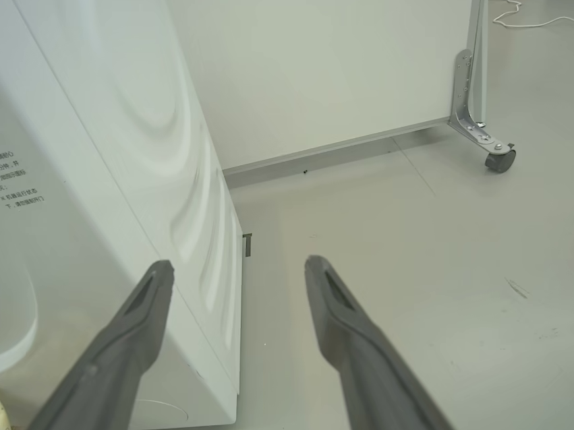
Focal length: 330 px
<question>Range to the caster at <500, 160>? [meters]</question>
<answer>Around 0.794 m.</answer>
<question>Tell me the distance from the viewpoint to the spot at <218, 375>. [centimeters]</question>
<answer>It's roughly 41.7 cm from the lens.</answer>
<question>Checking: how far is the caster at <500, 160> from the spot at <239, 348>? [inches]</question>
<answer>Estimated: 27.1 in.</answer>
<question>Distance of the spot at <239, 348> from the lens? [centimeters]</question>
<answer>Around 54.5 cm.</answer>
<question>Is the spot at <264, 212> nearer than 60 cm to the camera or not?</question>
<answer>No.</answer>
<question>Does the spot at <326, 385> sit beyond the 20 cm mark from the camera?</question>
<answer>Yes.</answer>
